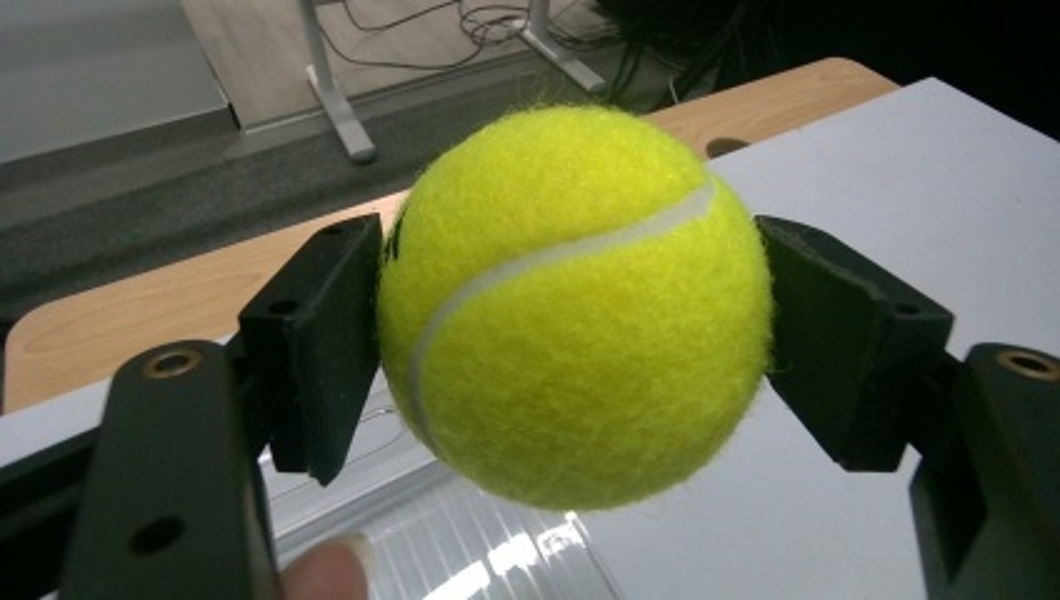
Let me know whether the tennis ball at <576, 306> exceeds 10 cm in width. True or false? false
